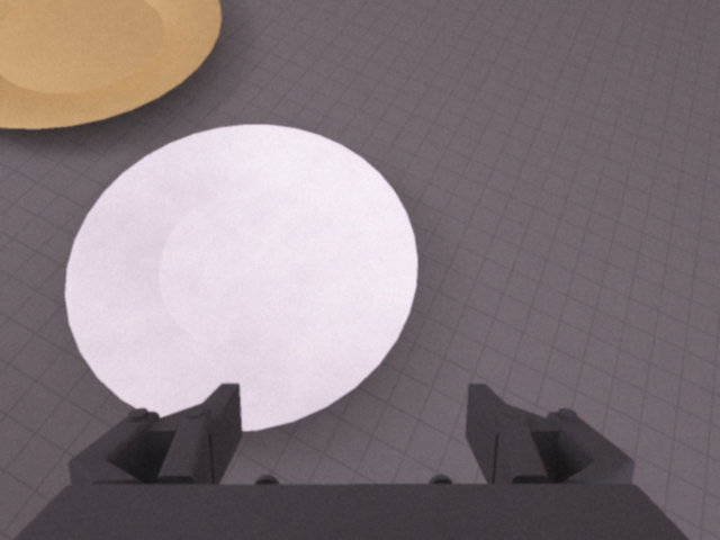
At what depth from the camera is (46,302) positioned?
0.698 ft

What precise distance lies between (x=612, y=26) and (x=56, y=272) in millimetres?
476

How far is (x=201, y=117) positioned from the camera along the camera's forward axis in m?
0.277

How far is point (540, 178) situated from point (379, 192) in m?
0.120

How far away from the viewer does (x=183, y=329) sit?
0.683 ft

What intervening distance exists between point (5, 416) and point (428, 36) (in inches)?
14.83

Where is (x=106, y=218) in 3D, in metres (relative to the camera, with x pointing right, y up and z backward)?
(-0.140, 0.028, -0.220)

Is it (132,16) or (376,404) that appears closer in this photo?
(376,404)

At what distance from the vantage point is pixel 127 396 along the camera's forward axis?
0.590 ft

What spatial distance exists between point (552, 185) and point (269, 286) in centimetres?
20.3

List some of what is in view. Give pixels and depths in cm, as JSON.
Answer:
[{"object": "plate", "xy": [242, 273], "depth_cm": 22.4}]

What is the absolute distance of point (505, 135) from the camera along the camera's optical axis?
0.293 meters

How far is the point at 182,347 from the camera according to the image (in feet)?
0.660

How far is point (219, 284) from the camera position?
0.221 metres

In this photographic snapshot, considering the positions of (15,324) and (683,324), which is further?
(683,324)

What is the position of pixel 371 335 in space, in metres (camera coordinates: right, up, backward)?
(0.006, -0.034, -0.204)

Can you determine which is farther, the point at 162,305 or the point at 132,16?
the point at 132,16

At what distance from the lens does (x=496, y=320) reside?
0.229m
